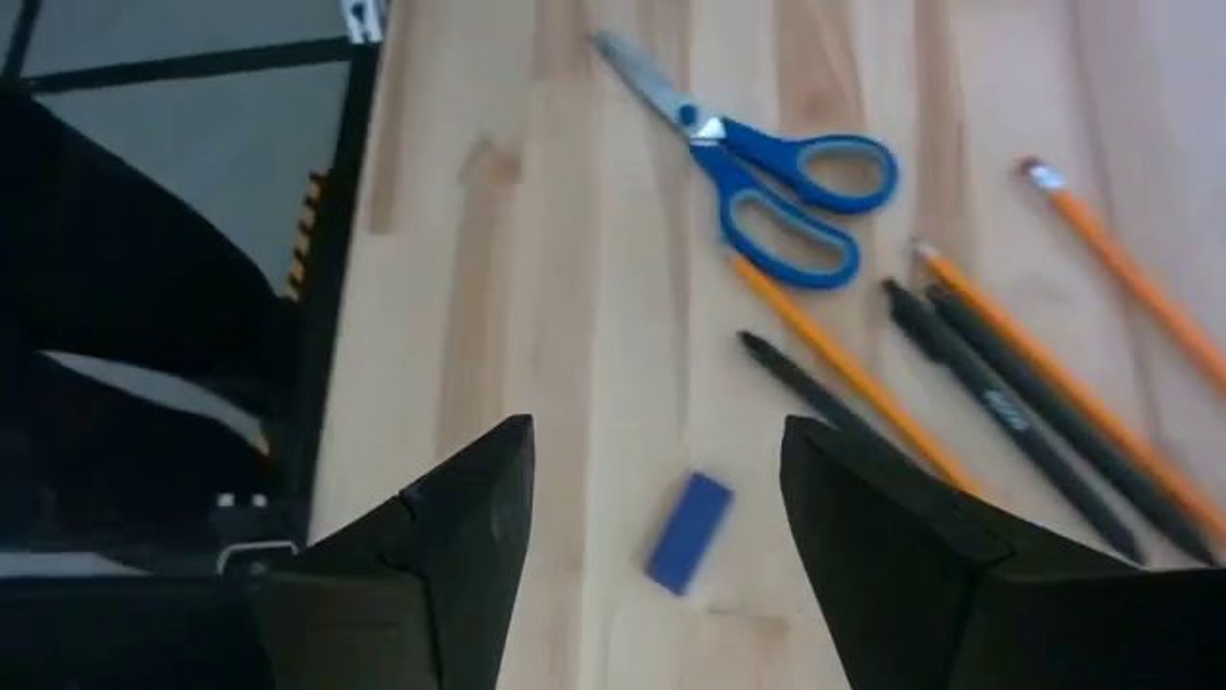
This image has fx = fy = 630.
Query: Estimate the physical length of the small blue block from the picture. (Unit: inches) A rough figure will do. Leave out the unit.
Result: 2
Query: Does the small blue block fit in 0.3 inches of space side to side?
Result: nope
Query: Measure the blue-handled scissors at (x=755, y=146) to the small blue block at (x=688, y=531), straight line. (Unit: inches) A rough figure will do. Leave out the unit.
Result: 7
